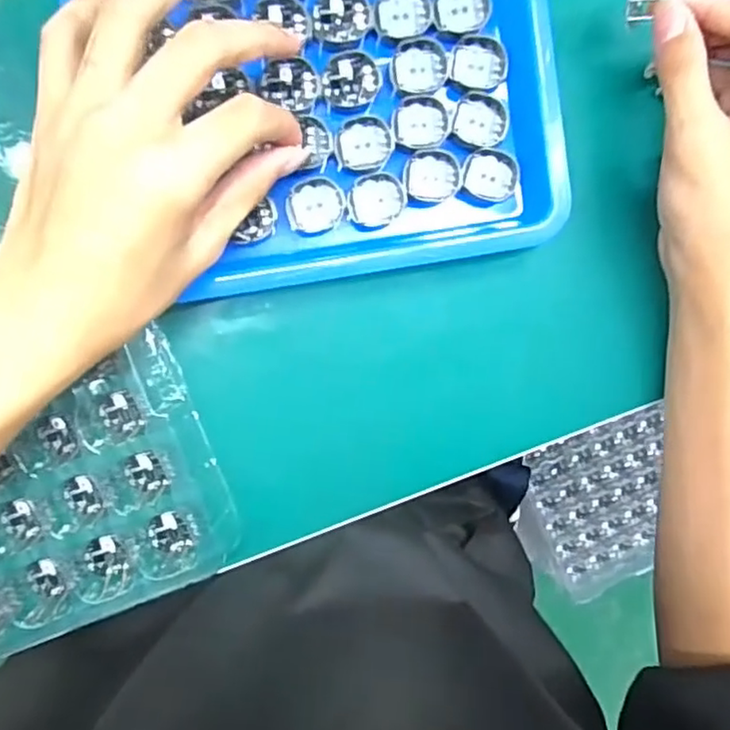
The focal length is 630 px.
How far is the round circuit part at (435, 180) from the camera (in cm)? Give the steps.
Opposite edges: (403, 177), (460, 177)
Physical size: about 2.9 cm
Apparent size = 460 - 403 = 57 px
Distance from the camera = focal length * physical size / apparent size = 630 * 2.9 / 57 = 32.1 cm
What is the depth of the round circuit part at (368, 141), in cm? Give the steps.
Opposite edges: (336, 144), (393, 144)
Physical size: about 2.8 cm
Apparent size = 393 - 336 = 57 px
Distance from the camera = focal length * physical size / apparent size = 630 * 2.8 / 57 = 30.9 cm
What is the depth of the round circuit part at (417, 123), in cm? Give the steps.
Opposite edges: (393, 123), (448, 123)
Physical size: about 2.8 cm
Apparent size = 448 - 393 = 55 px
Distance from the camera = focal length * physical size / apparent size = 630 * 2.8 / 55 = 32.1 cm
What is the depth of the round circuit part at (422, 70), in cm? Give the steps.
Opposite edges: (390, 67), (447, 66)
Physical size: about 2.8 cm
Apparent size = sqrt((447 - 390)^2 + (67 - 66)^2) = 57 px
Distance from the camera = focal length * physical size / apparent size = 630 * 2.8 / 57 = 30.9 cm
